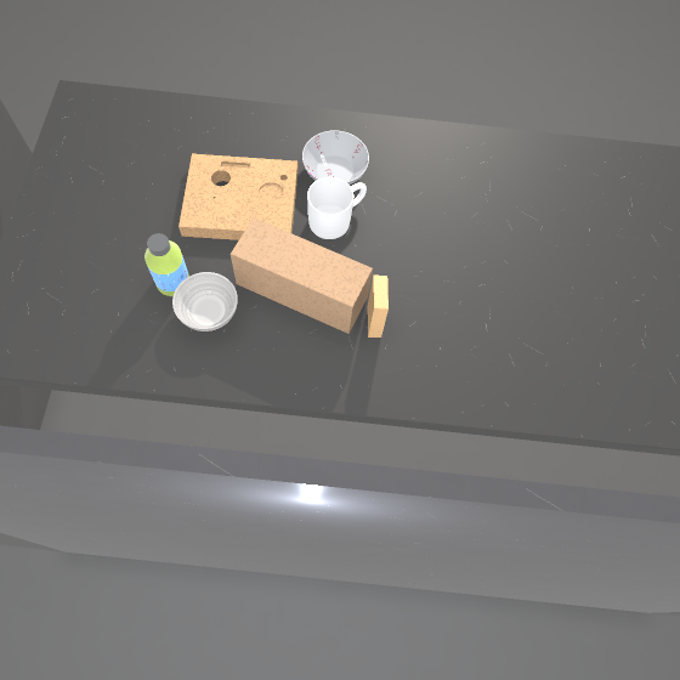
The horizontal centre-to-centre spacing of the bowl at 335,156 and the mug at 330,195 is 10.4 centimetres.
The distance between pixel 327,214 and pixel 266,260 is 13.0 centimetres.
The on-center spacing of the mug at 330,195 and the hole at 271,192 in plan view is 10.2 centimetres.
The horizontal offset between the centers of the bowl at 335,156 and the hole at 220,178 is 19.3 centimetres.
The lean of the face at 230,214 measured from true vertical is 90°.
